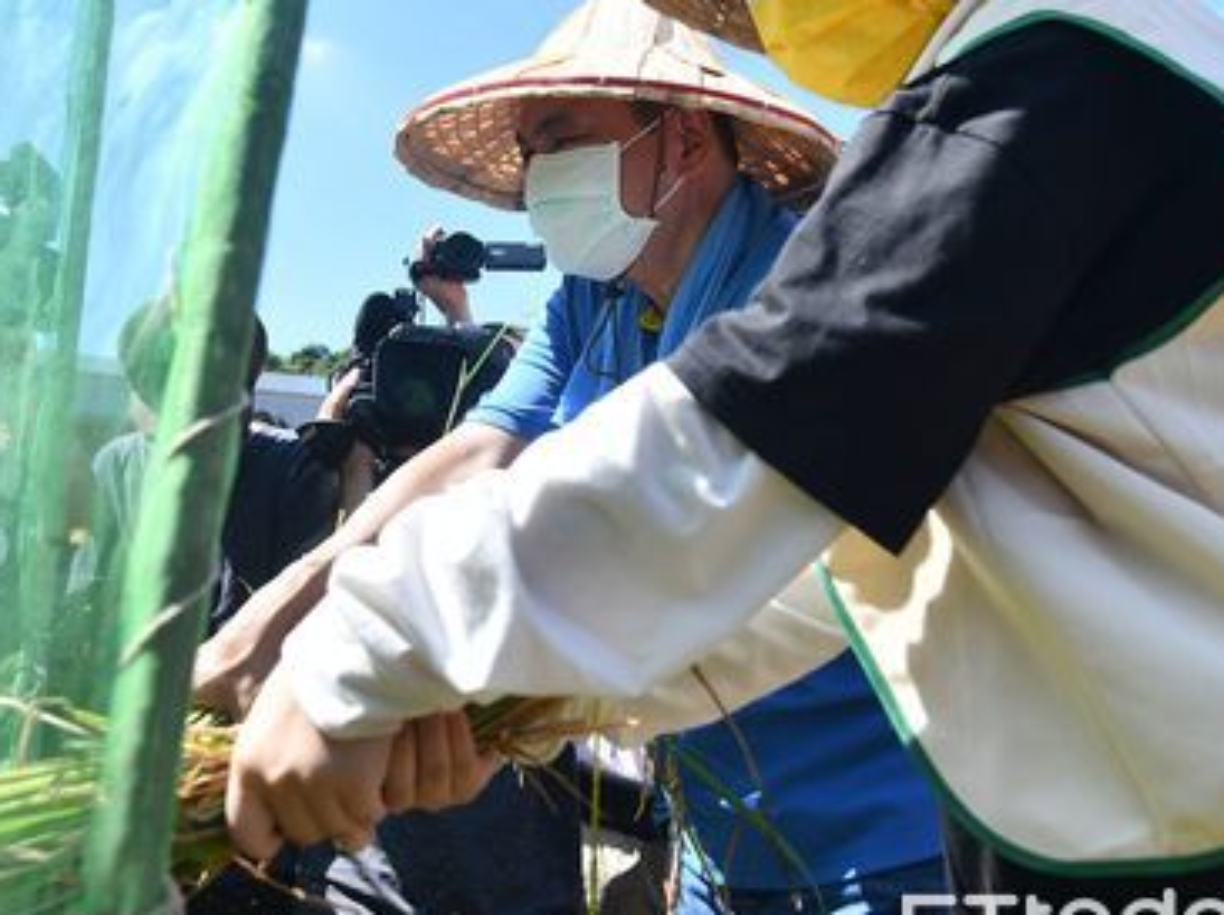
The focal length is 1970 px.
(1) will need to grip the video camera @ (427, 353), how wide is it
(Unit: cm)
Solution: It's about 18.2 cm across.
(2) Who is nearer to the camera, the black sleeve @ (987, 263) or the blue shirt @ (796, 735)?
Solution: The black sleeve.
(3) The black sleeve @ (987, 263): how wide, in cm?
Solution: Just about 17.2 cm.
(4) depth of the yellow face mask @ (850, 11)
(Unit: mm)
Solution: 1276 mm.
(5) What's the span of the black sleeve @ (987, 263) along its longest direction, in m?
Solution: Approximately 0.301 m.
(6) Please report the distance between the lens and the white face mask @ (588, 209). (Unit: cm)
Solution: It's 178.2 cm away.
